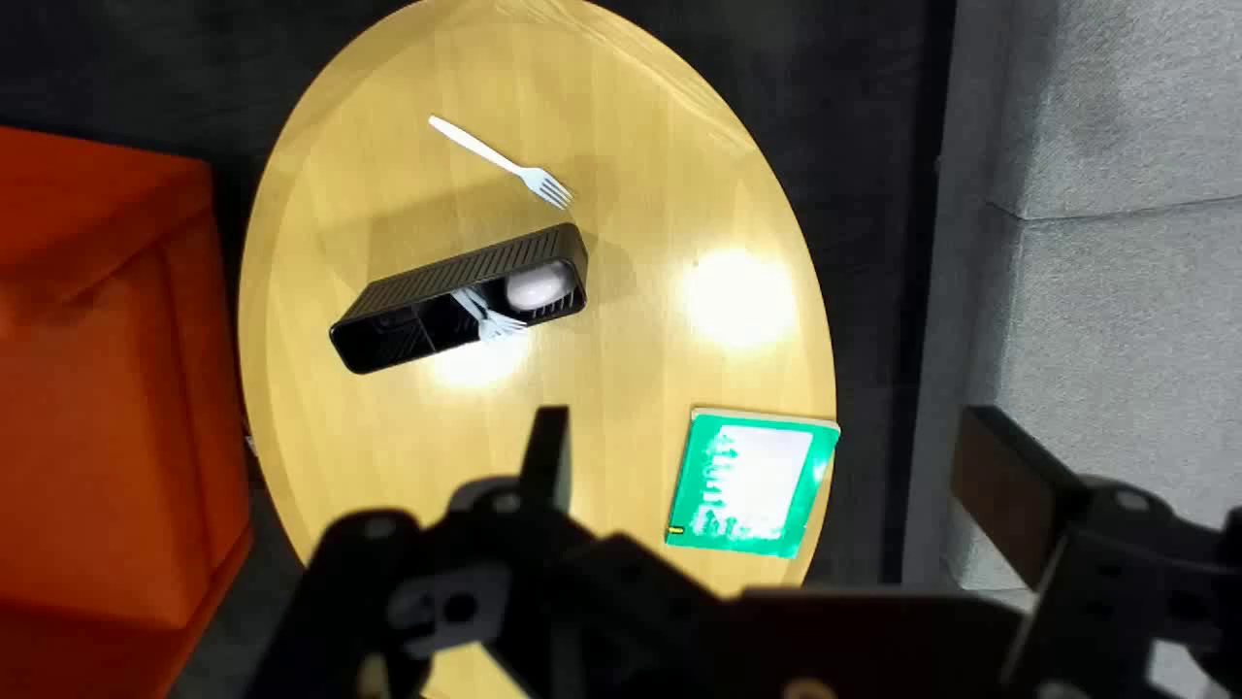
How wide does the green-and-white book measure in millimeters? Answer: 197 millimeters
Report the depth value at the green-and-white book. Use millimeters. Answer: 979 millimeters
